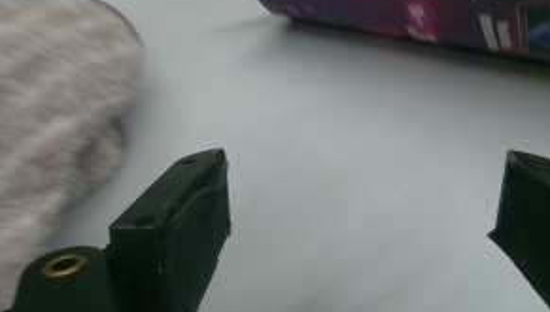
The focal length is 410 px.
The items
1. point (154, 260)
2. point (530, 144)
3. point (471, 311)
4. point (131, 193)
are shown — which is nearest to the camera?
point (154, 260)

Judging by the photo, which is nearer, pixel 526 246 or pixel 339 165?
pixel 526 246

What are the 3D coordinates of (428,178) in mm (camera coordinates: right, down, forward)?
(69, 10, 177)

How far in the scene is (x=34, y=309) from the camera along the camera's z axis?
5.8 cm

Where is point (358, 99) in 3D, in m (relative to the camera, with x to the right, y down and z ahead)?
(0.042, -0.029, 0.203)

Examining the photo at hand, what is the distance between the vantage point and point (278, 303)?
142 millimetres

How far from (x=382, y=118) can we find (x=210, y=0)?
0.12 meters

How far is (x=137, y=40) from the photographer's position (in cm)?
17.0

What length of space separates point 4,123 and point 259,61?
0.11 meters

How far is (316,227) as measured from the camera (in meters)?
0.16

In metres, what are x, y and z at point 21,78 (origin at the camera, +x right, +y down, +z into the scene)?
(-0.087, -0.027, 0.153)

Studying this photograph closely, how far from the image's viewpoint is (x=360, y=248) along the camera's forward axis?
0.16 meters

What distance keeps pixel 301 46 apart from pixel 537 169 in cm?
16.3

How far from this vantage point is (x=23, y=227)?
139 mm

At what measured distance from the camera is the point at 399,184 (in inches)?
6.86

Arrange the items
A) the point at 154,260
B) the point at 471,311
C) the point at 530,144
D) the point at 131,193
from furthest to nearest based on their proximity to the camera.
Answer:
1. the point at 530,144
2. the point at 131,193
3. the point at 471,311
4. the point at 154,260

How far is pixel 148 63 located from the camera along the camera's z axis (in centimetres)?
20.8

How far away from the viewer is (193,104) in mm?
193

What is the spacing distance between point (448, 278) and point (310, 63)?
126 mm

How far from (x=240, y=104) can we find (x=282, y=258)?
0.254 feet

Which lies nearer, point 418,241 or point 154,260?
point 154,260

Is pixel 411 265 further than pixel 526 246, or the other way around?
pixel 411 265

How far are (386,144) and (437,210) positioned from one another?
0.127 ft
